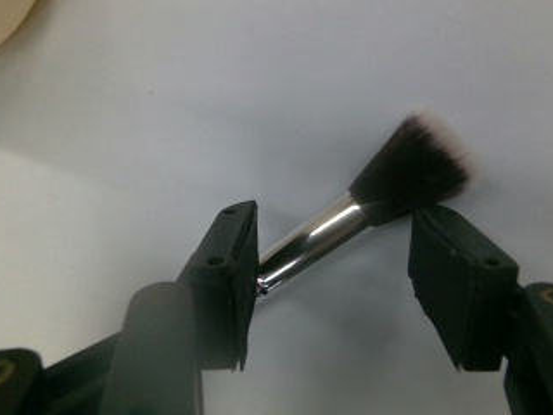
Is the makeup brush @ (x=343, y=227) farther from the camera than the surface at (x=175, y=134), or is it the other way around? the surface at (x=175, y=134)
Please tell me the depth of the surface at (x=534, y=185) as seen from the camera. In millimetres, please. ~99 millimetres
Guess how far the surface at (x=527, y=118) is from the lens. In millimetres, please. ~98 millimetres
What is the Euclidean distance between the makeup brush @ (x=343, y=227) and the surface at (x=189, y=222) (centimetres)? ~5.5 centimetres
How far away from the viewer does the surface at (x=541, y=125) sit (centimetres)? ~9.7 centimetres
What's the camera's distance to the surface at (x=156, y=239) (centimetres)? ~13.1 centimetres
